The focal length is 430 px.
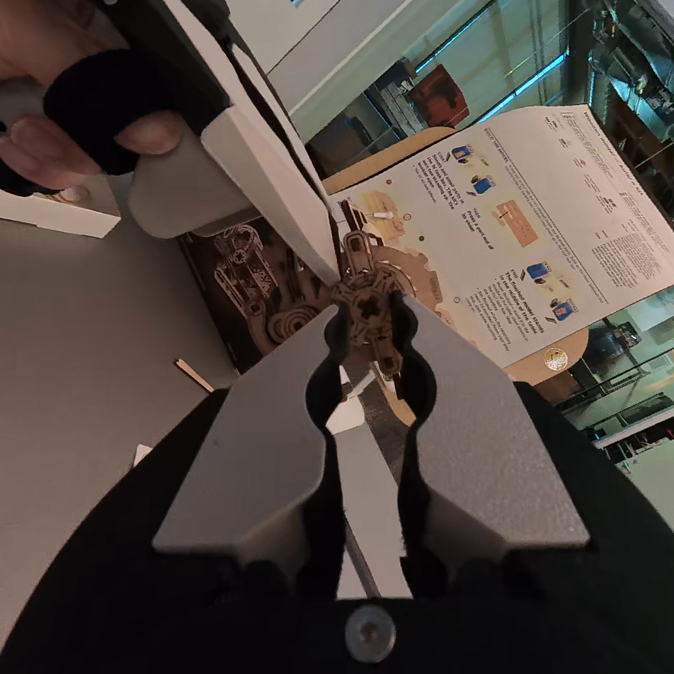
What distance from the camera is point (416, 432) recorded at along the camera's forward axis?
0.081 metres

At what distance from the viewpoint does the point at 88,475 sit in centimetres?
31.4

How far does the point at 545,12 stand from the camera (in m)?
4.027

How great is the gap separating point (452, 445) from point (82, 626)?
6.0 centimetres

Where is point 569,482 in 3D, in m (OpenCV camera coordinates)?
(0.040, 0.025, 0.069)

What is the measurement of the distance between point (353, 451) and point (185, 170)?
499 mm

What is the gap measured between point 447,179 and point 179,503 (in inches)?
20.16

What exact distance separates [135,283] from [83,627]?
1.411 ft

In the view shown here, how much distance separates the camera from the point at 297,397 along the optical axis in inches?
3.66

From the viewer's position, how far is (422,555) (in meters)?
0.430

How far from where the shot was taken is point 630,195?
51.3 cm

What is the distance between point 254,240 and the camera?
470 millimetres

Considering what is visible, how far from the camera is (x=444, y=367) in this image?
0.098m

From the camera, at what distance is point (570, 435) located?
0.256 ft

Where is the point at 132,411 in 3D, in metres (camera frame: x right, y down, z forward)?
(-0.163, 0.061, 0.365)

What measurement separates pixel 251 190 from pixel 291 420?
83 mm

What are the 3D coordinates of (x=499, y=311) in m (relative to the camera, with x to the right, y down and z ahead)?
(0.184, -0.028, 0.460)
